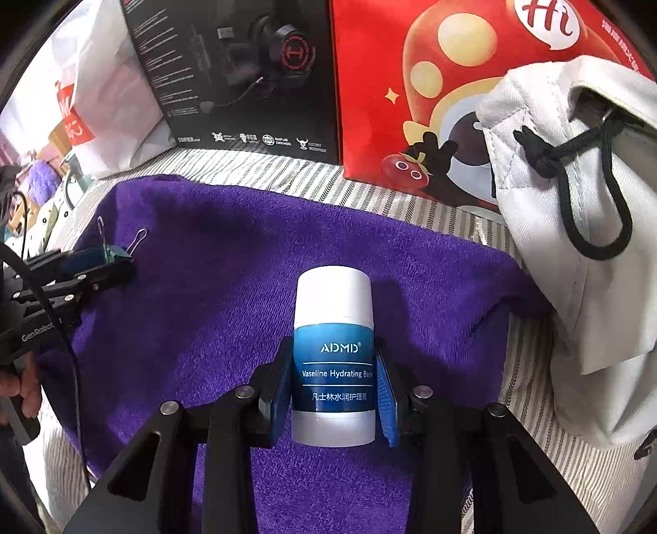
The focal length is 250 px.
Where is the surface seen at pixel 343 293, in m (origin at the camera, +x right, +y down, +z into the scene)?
(0.004, 0.006, 0.102)

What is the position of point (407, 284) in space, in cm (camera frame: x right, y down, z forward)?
(3.9, 0.2, 13.0)

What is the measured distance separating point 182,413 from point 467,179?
179 mm

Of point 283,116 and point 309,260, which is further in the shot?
point 283,116

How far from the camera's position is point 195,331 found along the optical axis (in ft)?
0.443

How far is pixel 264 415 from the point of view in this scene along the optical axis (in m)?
0.066

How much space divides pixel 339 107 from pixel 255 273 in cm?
12.6

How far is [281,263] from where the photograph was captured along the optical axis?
147 millimetres

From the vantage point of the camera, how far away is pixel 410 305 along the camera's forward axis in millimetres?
130

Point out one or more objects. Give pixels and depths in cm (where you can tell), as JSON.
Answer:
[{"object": "purple towel", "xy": [230, 279], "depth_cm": 14.8}, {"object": "binder clip", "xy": [117, 251], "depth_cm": 14.9}, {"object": "grey-white drawstring pouch", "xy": [583, 247]}]

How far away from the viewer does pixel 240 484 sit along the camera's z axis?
1.52 inches

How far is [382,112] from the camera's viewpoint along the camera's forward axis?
12.0 cm

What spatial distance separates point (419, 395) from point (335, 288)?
0.174 ft

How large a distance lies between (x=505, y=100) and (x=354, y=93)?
0.299 feet

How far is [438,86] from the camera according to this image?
0.089 m

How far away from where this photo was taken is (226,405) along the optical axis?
0.064 meters

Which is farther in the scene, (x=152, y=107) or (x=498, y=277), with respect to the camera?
(x=152, y=107)

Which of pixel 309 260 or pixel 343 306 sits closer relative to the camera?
pixel 343 306
